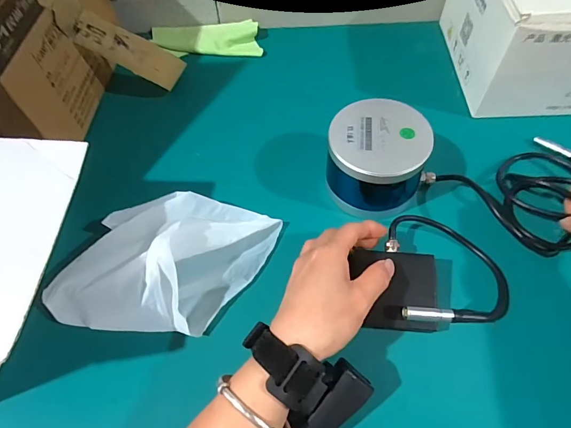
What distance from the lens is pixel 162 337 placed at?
0.346 metres

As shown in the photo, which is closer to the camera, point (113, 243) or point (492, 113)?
point (113, 243)

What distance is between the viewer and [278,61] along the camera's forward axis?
0.556m

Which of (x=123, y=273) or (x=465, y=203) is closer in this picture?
(x=123, y=273)

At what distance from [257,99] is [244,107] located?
0.024 meters

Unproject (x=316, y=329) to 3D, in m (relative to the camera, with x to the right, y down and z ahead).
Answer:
(0.021, 0.079, 0.257)

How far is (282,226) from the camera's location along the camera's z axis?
1.304ft

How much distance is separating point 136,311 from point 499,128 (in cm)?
45.5

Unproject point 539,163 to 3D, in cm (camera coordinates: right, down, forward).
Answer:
(28.7, -5.7, 42.7)

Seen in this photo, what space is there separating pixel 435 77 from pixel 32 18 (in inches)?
18.92

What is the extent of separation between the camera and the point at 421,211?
0.407 meters

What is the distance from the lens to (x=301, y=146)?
0.478 metres

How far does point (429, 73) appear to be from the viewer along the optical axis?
0.520 m

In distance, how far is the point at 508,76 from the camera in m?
0.416

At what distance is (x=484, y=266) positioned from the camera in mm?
362

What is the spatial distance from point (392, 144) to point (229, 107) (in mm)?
252

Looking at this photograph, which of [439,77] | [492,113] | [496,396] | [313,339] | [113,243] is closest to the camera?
[313,339]

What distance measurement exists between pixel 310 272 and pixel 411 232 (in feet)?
0.514

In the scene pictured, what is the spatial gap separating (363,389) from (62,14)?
49.0 cm

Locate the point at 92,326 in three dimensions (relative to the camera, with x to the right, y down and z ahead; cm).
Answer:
(-17.1, 10.0, 33.3)

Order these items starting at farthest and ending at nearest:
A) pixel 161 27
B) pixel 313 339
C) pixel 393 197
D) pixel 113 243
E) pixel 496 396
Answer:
pixel 161 27
pixel 393 197
pixel 113 243
pixel 496 396
pixel 313 339

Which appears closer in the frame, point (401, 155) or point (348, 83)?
point (401, 155)

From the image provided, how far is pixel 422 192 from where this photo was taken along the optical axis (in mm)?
416
